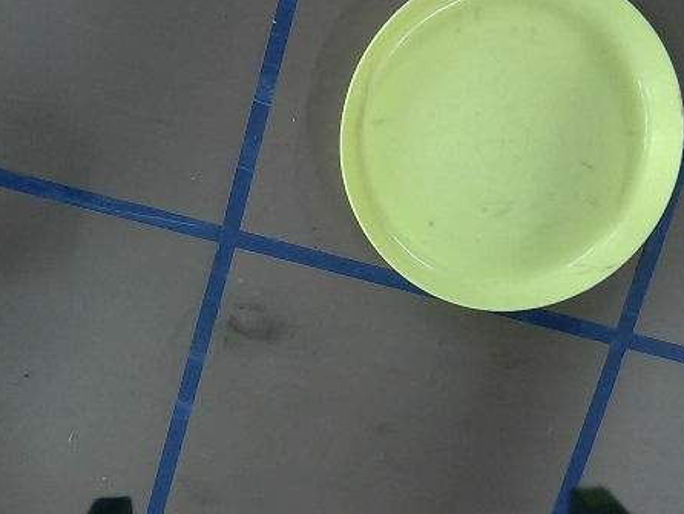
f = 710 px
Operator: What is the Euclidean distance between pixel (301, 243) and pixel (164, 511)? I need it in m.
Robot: I get 0.18 metres.
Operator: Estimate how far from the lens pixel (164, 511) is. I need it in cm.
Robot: Maybe 43 centimetres.
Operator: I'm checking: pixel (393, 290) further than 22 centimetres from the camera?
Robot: Yes
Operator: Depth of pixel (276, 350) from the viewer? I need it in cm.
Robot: Pixel (276, 350) sits about 41 centimetres away.
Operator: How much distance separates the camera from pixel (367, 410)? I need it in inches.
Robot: 17 inches or so.
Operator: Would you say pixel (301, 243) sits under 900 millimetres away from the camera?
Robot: Yes
